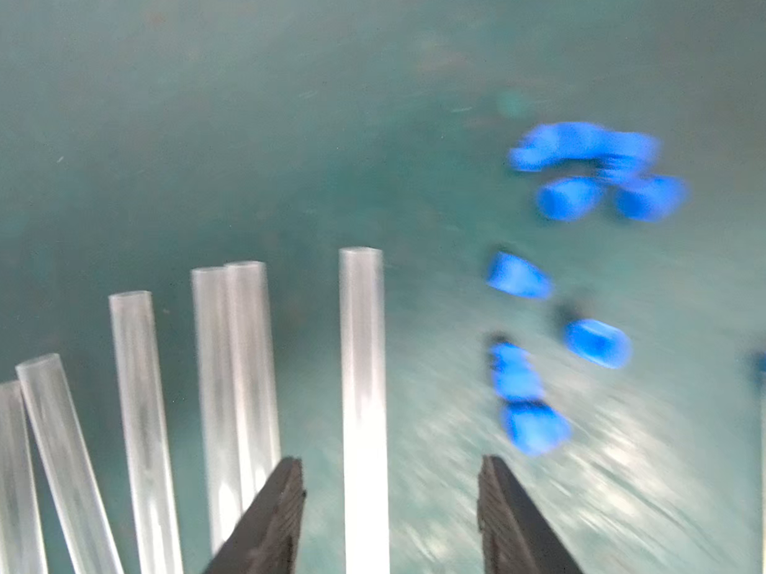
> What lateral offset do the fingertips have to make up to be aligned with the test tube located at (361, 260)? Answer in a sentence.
I'd say 1.4 cm to the left.
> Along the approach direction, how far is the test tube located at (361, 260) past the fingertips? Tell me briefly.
About 10.9 cm along the axis.
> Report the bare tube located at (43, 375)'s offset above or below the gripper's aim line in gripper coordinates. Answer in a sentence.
The gripper should go 4.1 cm down.
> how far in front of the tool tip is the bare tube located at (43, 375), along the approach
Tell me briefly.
8.2 cm.
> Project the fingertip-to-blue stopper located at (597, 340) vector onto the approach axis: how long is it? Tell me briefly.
Something like 8.2 cm.
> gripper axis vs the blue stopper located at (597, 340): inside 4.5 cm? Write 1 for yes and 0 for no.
0
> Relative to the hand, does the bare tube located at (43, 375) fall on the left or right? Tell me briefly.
Hmm, left.
